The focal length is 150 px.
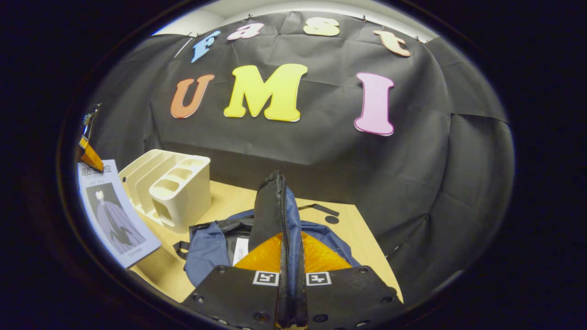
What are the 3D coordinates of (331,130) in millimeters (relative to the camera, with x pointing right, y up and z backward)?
(157, 212, -538)

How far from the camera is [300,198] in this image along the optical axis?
0.688m

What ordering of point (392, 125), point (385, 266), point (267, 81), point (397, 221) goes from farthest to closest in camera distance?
point (397, 221)
point (267, 81)
point (392, 125)
point (385, 266)

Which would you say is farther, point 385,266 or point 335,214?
point 335,214

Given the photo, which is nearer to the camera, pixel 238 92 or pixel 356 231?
pixel 356 231

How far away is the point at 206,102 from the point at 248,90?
244mm

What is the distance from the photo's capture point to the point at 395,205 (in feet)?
1.912

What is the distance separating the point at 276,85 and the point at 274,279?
0.688m

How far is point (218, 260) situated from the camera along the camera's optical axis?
260 mm

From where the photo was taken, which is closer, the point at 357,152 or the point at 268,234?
the point at 268,234

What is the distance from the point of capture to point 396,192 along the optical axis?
0.563 metres

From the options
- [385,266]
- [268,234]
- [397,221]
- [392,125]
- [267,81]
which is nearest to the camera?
[268,234]

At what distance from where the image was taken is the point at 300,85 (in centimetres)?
50.6

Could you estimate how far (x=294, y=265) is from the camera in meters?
0.085

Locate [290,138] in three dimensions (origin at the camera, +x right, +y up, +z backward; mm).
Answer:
(-1, 182, -582)

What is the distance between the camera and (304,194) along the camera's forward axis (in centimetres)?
67.6

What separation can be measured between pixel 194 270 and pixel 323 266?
30.2 centimetres

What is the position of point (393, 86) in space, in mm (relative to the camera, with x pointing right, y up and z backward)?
(421, 427, -393)

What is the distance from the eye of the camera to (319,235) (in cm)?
39.3

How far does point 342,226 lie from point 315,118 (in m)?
0.477

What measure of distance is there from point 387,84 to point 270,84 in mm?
492

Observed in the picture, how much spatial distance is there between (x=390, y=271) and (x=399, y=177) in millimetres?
449

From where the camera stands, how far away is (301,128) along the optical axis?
0.561 meters
